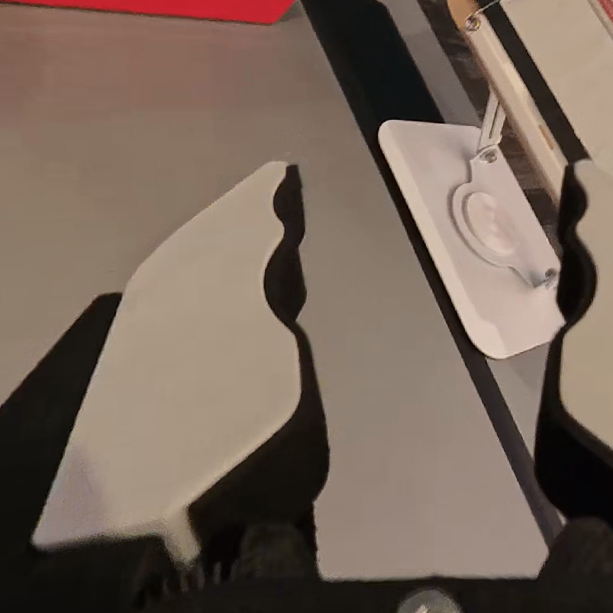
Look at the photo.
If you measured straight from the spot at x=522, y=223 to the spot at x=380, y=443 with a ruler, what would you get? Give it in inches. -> 11.0 inches
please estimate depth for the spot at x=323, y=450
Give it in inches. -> 3.3 inches
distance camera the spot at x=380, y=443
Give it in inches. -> 15.2 inches
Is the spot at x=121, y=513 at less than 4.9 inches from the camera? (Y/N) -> Y
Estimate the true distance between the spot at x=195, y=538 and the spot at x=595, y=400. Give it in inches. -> 1.8 inches
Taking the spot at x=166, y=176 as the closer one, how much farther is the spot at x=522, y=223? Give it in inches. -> 6.4 inches
